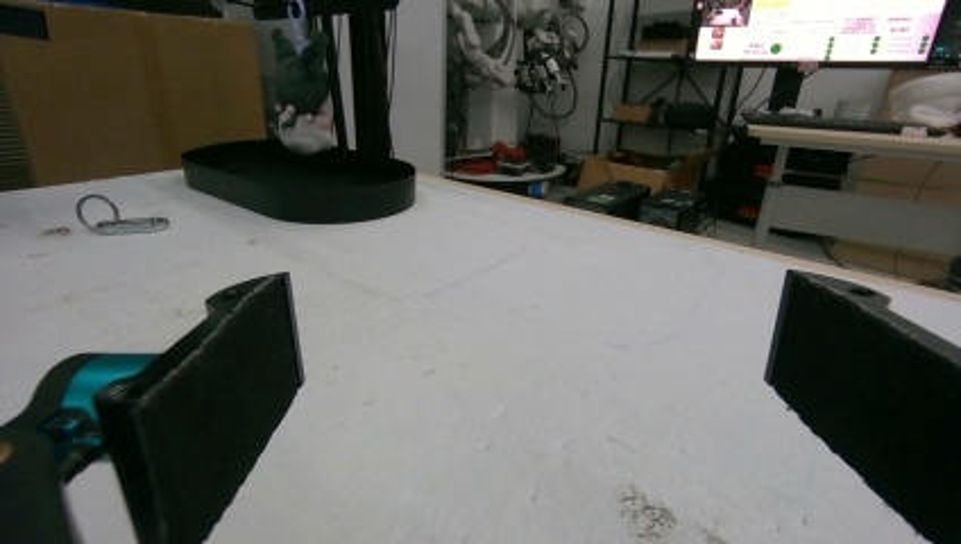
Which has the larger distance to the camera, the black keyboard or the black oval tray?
The farther one is the black keyboard.
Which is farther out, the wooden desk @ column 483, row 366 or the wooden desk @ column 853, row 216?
The wooden desk @ column 853, row 216 sits farther back.
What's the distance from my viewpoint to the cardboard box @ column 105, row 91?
Looks like 1581 mm.
